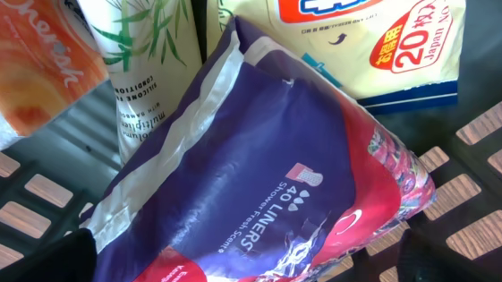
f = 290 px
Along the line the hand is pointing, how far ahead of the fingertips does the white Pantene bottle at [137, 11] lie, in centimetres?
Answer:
5.0 centimetres.
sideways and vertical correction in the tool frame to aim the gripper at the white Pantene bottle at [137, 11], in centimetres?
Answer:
Left 3.9 centimetres / up 6.9 centimetres.
